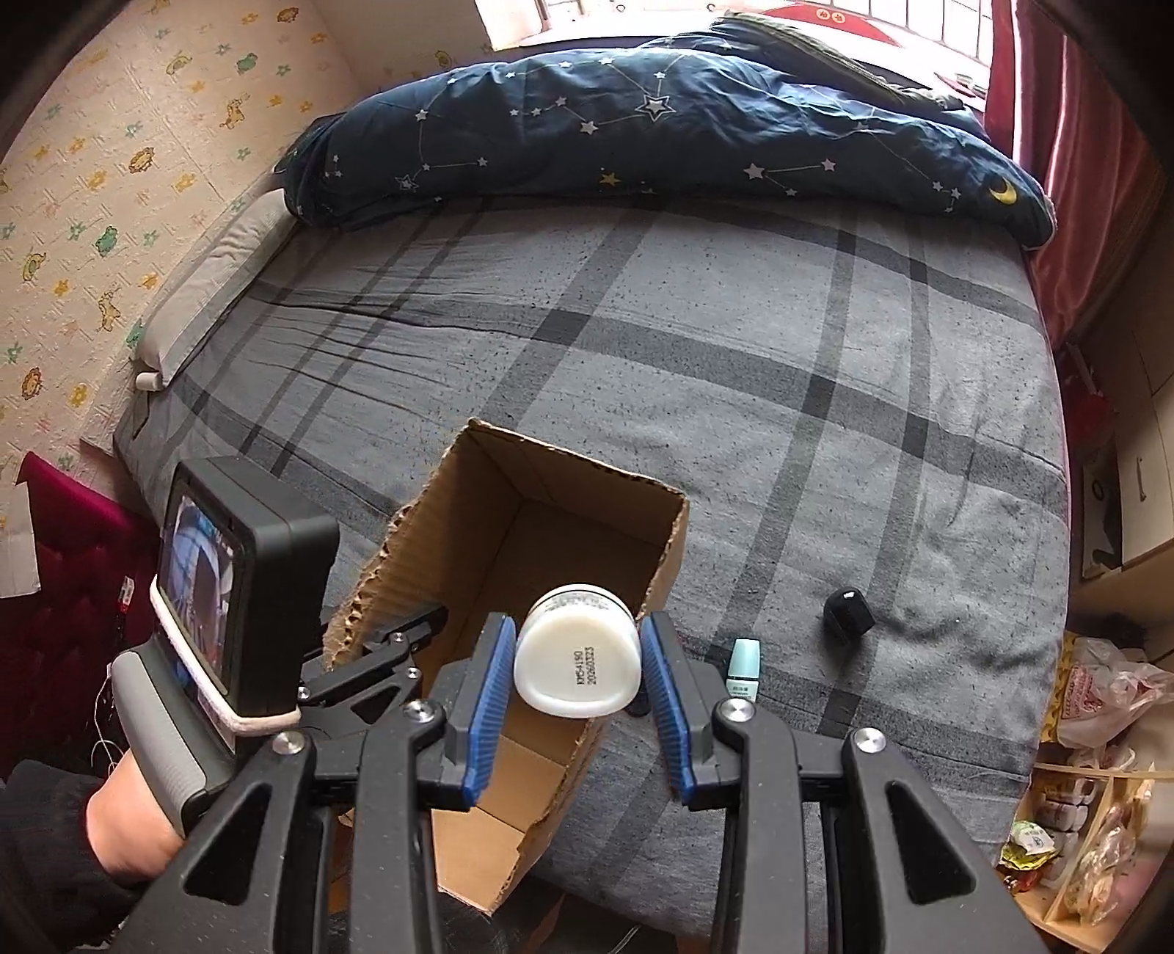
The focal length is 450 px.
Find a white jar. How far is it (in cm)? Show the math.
Position in the image: (577, 660)
Opposite edges: (516, 651), (640, 651)
Span in the image = 640 - 516 = 124 px
Physical span ≈ 3.1 cm
Depth = focal length × physical span / span in the image = 450 × 3.1 / 124 = 11.2 cm
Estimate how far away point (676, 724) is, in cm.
7.5
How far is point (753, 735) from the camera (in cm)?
6.7
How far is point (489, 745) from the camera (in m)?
0.08
